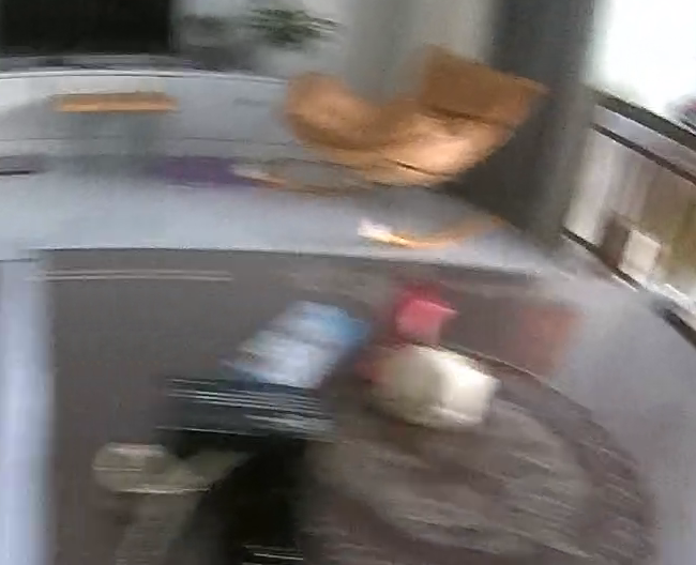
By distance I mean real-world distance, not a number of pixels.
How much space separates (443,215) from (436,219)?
0.383 ft

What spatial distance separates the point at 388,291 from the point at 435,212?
86.24 inches

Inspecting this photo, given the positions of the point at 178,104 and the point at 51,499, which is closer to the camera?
the point at 51,499

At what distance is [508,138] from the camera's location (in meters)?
2.88

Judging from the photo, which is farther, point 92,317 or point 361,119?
point 361,119

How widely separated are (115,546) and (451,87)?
2.49 meters

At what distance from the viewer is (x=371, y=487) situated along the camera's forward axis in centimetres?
41.9

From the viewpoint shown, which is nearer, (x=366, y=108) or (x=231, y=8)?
(x=366, y=108)

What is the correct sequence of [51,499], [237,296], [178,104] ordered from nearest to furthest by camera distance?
[51,499]
[237,296]
[178,104]

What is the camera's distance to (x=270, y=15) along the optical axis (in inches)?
113.78

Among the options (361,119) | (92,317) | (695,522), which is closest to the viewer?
(695,522)

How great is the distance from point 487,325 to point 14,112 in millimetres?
2566

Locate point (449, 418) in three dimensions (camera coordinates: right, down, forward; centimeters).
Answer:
(7.9, 10.1, 49.9)

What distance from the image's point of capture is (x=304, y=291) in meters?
0.66

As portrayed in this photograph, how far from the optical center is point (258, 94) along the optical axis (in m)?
2.93

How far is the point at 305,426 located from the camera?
15.99 inches

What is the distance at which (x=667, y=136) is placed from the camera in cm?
235.8

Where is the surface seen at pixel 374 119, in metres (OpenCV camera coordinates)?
(0.114, -0.595, 2.368)

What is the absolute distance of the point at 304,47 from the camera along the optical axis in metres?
3.04

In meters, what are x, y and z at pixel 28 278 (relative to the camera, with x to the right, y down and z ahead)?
(-0.199, -0.008, 0.384)

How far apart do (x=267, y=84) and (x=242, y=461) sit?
2.73 metres

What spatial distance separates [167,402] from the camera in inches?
17.80

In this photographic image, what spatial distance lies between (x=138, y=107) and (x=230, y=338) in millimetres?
2269
